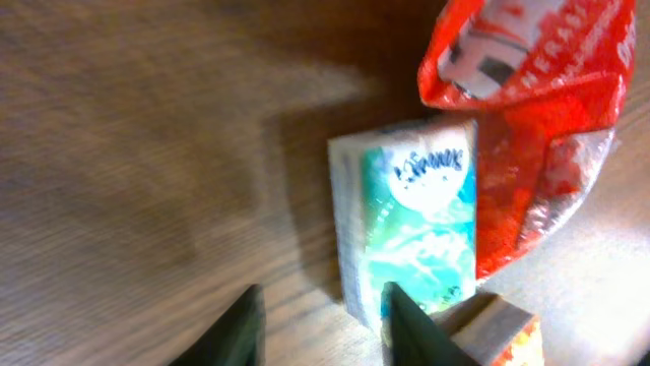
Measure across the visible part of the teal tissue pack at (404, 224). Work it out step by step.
Real size: about 5.1 cm
Edges: (336, 231), (474, 218)
Apparent size = sqrt((474 - 336)^2 + (231 - 218)^2) = 139 px
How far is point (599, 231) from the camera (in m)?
0.245
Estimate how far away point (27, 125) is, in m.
0.078
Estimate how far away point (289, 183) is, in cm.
11.5
